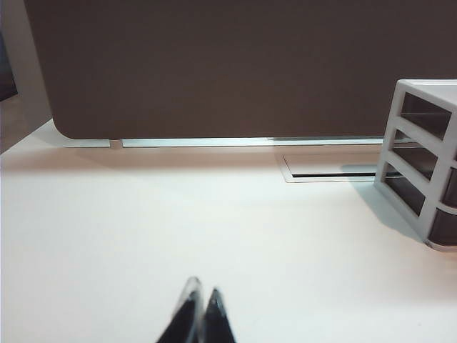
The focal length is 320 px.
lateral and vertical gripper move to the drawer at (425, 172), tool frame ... Right 23.1 cm and down 10.7 cm
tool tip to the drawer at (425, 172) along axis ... 27.3 cm
